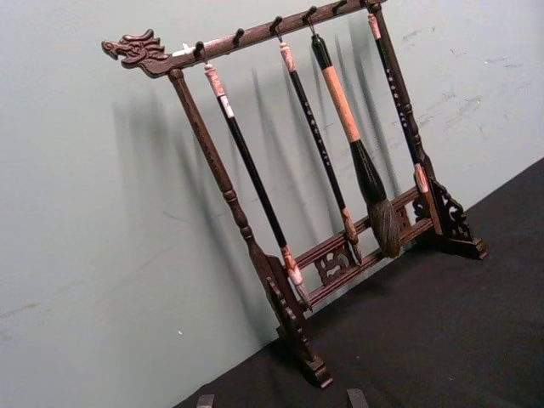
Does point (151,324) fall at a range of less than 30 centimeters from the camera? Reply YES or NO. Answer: NO
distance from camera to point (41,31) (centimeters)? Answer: Around 37.1 centimeters
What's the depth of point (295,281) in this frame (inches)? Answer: Around 14.0 inches
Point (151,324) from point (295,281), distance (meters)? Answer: Around 0.190 meters
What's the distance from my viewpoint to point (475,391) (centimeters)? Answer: Around 30.2 centimeters
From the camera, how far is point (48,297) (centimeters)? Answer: Around 37.7 centimeters
